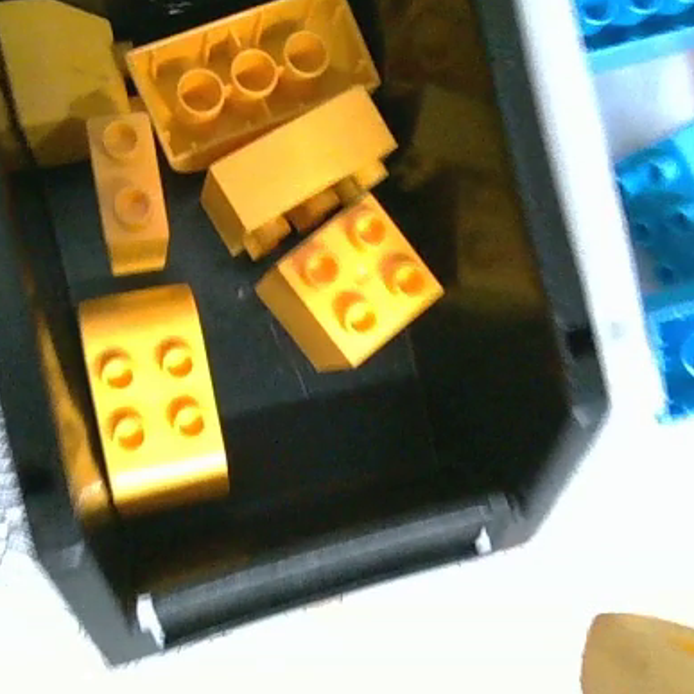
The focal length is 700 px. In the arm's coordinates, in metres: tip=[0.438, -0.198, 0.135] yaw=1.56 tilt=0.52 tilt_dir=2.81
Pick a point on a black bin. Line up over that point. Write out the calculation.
Black bin: pixel (15, 312)
Spot straight below the gripper: (212, 540)
Offset right in the image ≈ -0.041 m
Offset up in the image ≈ 0.052 m
Image right, in the arm's axes = (cos(yaw), sin(yaw)) = (cos(1.56), sin(1.56)) = (0.011, 1.000)
Image up, in the arm's axes = (-sin(yaw), cos(yaw)) = (-1.000, 0.011)
Move = offset right × image right + offset up × image up = -0.041 × (0.011, 1.000) + 0.052 × (-1.000, 0.011) = (-0.052, -0.040) m
Goal = tip + move = (0.438, -0.198) + (-0.052, -0.040) = (0.386, -0.238) m
Length of the move = √((-0.052)² + (-0.040)²) = 0.066 m
Lined up before the move (within 0.02 m)? 0.066 ≥ 0.02, so no
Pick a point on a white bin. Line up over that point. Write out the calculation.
White bin: pixel (580, 194)
Spot straight below the gripper: (212, 540)
Offset right in the image ≈ 0.076 m
Offset up in the image ≈ 0.079 m
Image right, in the arm's axes = (cos(yaw), sin(yaw)) = (cos(1.56), sin(1.56)) = (0.011, 1.000)
Image up, in the arm's axes = (-sin(yaw), cos(yaw)) = (-1.000, 0.011)
Move = offset right × image right + offset up × image up = 0.076 × (0.011, 1.000) + 0.079 × (-1.000, 0.011) = (-0.078, 0.077) m
Goal = tip + move = (0.438, -0.198) + (-0.078, 0.077) = (0.360, -0.121) m
Length of the move = √((-0.078)² + 0.077²) = 0.110 m
Lined up before the move (within 0.02 m)? 0.110 ≥ 0.02, so no
